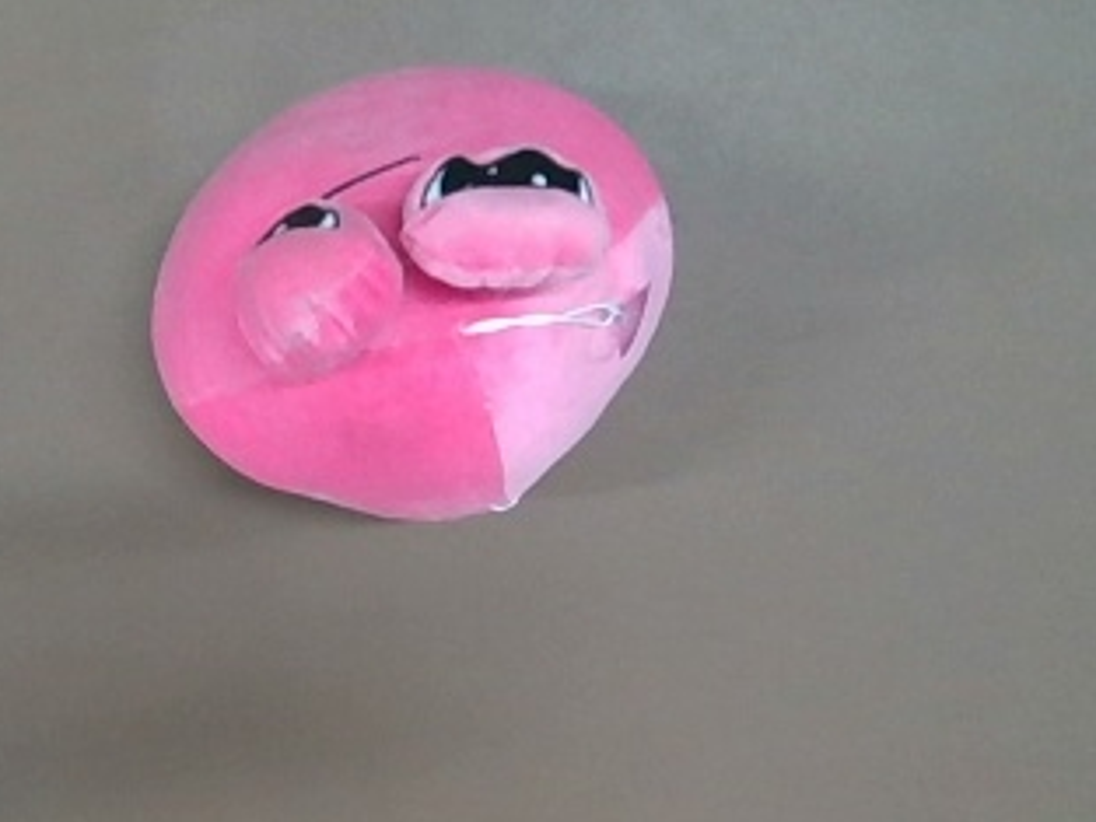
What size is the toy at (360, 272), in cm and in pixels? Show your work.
Physical span ≈ 16.3 cm
Endpoints: (179, 223), (645, 350)
Span in the image = √((645 − 179)² + (350 − 223)²) = 483 px
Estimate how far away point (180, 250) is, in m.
0.464
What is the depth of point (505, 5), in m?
0.519
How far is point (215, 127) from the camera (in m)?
0.537
